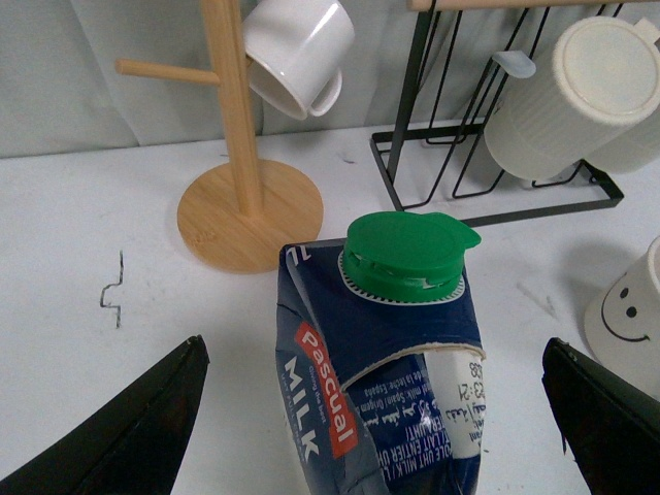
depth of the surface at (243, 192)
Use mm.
Around 325 millimetres.

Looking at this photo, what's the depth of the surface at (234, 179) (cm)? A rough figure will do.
Around 32 centimetres.

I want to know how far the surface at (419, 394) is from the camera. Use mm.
Around 84 millimetres.

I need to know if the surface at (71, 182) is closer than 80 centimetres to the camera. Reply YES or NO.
YES.

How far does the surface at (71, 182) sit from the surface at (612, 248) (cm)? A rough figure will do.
Around 50 centimetres.

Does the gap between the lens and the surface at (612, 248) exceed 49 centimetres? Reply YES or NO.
NO.

